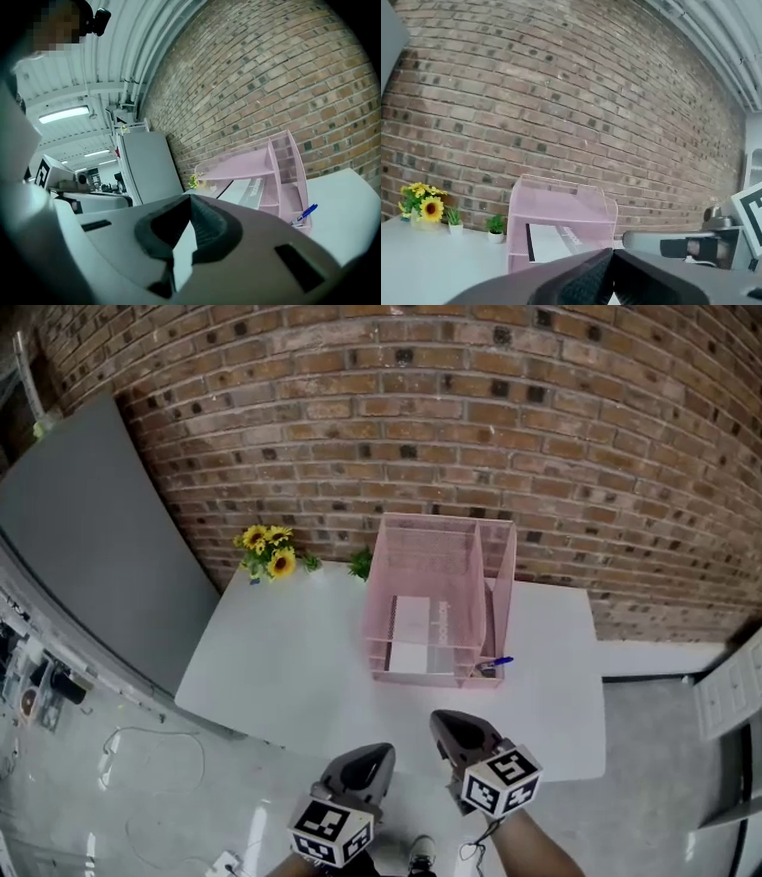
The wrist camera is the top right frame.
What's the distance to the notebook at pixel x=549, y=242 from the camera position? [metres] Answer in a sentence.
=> The notebook at pixel x=549, y=242 lies at roughly 0.316 m from the camera.
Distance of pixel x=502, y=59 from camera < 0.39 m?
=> No.
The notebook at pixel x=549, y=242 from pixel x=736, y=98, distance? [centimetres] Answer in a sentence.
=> The real-world distance between the notebook at pixel x=549, y=242 and pixel x=736, y=98 is approximately 263.7 cm.
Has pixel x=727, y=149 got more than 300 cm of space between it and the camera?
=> No.
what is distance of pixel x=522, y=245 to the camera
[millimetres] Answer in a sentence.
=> The distance from the camera to pixel x=522, y=245 is 264 mm.
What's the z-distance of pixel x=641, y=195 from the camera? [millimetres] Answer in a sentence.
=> The z-distance from the camera to pixel x=641, y=195 is 775 mm.
